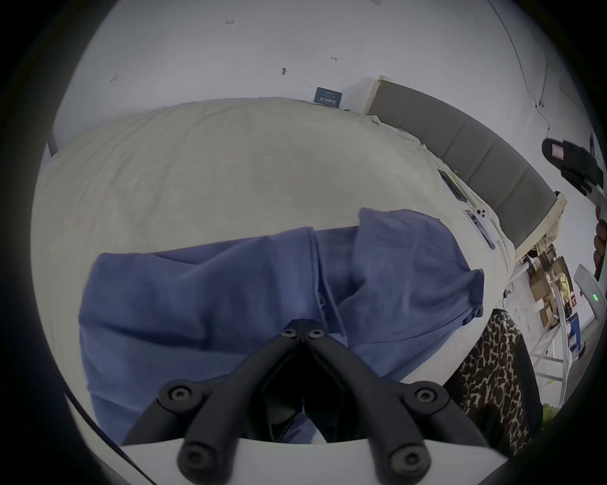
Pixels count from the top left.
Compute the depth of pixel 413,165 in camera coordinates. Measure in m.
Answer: About 0.453 m from the camera.
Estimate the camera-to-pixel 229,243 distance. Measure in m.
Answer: Roughly 0.160 m.
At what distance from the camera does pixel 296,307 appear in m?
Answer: It's about 0.130 m away.
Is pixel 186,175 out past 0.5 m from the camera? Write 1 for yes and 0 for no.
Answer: 0
